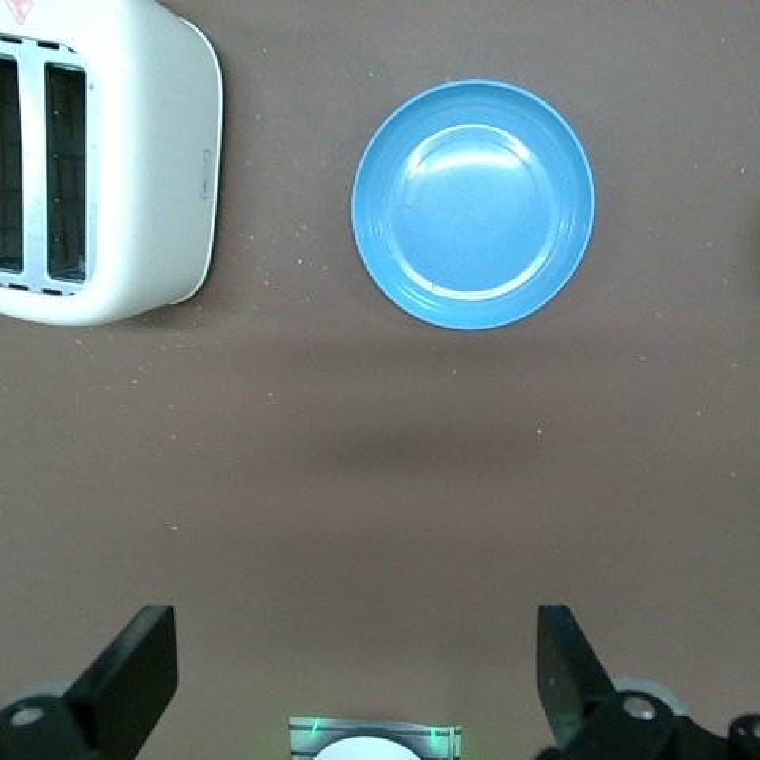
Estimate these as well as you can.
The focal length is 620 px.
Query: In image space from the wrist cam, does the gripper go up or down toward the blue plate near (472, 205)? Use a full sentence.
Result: To be aimed dead at the blue plate near (472, 205), I should move in my camera view up.
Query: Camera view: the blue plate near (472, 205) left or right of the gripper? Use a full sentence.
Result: Aligning the TCP with the blue plate near (472, 205) requires a shift to the right.
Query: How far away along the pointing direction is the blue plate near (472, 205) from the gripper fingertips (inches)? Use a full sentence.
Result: The blue plate near (472, 205) lies ahead of the gripper tips, along the gripper axis, by 14.7 in.
